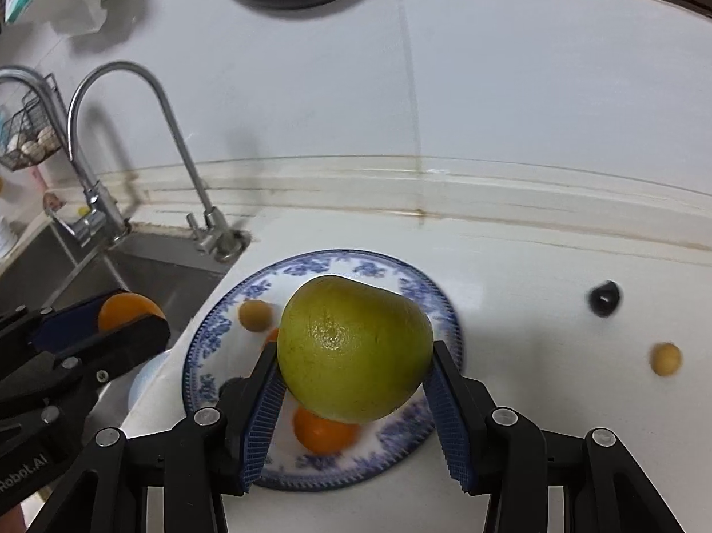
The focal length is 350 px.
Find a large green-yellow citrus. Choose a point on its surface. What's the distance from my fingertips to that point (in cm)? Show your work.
Where the fingertips would meet: at (357, 352), depth ≈ 12.9 cm
Large green-yellow citrus: at (354, 356), depth ≈ 8.9 cm
Forward = object depth - fingertip depth = 8.9 - 12.9 = -4.0 cm
Right of the fingertips ≈ -0.1 cm
Down from the fingertips ≈ -1.0 cm
Distance = √(forward² + right² + down²) = √((-4.0)² + (-0.1)² + (-1.0)²) = 4.1 cm
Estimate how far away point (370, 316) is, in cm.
9.2
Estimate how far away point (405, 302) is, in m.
0.10
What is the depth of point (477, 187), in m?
0.34
